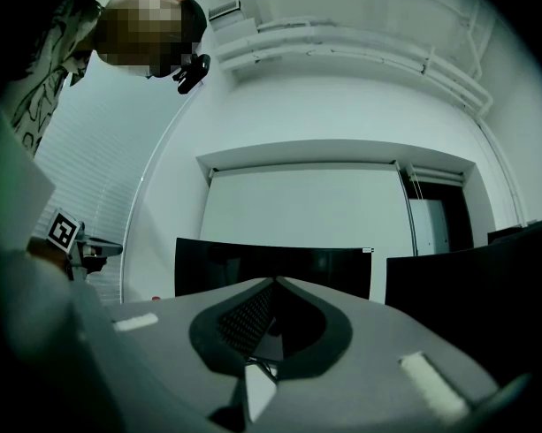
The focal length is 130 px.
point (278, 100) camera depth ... 82 cm
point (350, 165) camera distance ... 70 cm
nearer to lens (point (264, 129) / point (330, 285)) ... point (330, 285)
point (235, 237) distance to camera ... 75 cm
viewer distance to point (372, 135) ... 55 cm
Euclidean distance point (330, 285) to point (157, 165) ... 89 cm
